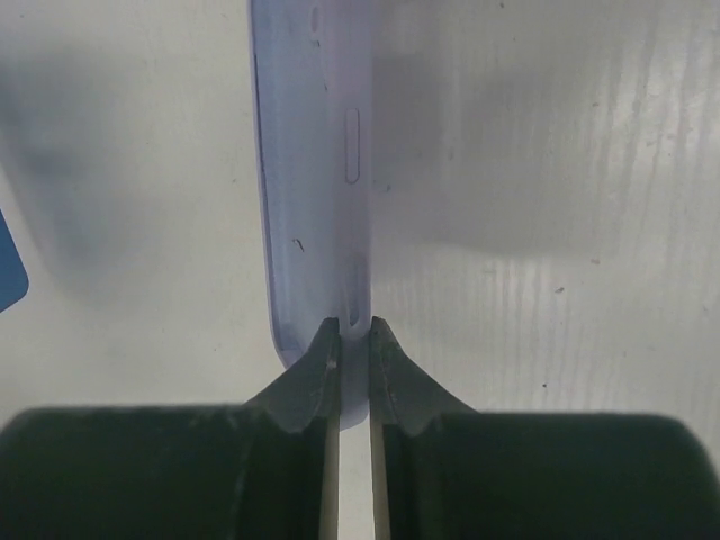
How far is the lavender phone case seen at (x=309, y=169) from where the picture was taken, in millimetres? 182 millimetres.
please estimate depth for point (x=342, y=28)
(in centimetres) 15.6 centimetres.
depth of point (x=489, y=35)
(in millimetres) 143 millimetres.
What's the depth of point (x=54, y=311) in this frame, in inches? 12.2 inches.
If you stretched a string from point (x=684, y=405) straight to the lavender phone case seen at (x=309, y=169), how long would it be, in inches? 6.9 inches.
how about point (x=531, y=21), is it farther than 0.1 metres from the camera Yep.
